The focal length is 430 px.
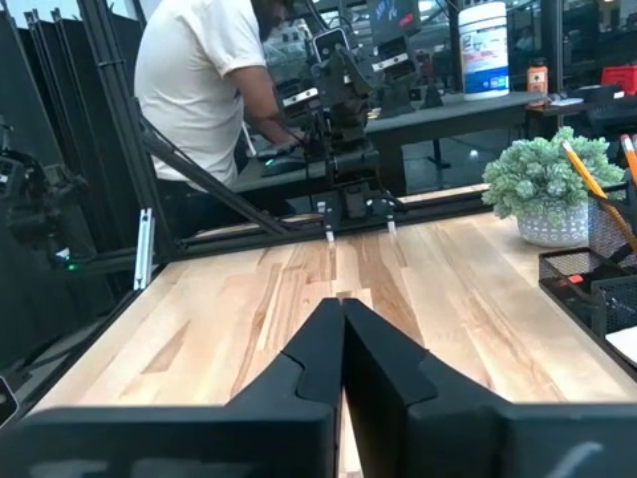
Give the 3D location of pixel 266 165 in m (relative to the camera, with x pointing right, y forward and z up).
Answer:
(-0.151, 1.234, 0.211)

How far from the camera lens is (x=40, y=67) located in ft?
7.653

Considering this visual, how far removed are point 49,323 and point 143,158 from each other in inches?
77.18

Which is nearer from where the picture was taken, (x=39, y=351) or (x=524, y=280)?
(x=524, y=280)

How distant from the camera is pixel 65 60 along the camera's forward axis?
2.411 metres

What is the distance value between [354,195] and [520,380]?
1.460ft

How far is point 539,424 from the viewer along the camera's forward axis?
36 millimetres

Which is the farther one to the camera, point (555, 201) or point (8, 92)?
point (8, 92)

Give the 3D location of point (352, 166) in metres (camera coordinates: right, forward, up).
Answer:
(0.055, 0.715, 0.119)

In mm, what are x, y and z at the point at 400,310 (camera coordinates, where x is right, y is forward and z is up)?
(90, 480, -78)

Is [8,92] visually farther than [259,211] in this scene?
Yes

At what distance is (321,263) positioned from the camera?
25.58 inches

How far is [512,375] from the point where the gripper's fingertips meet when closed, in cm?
30.1

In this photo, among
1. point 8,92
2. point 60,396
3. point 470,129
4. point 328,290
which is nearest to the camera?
point 60,396

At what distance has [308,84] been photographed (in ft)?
1.831

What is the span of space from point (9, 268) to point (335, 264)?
2.089 m

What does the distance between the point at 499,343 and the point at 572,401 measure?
0.280 ft

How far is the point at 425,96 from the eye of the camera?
47.36 inches

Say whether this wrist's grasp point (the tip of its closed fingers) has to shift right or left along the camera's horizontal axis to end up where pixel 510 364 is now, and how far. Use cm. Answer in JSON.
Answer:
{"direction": "right", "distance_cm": 15.4}

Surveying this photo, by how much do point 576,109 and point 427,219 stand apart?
180.2cm

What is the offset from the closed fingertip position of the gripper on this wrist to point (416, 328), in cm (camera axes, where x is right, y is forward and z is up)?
(9.2, 33.1, -7.2)

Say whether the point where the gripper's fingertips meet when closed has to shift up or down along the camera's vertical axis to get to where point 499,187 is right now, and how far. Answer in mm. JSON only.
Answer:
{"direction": "up", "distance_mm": 83}

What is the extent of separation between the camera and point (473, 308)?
45.7 centimetres

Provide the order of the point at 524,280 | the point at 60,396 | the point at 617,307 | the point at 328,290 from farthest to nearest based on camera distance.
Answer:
the point at 328,290
the point at 524,280
the point at 60,396
the point at 617,307

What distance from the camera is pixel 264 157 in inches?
53.26

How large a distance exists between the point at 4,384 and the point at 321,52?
525mm

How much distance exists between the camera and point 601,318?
1.192ft
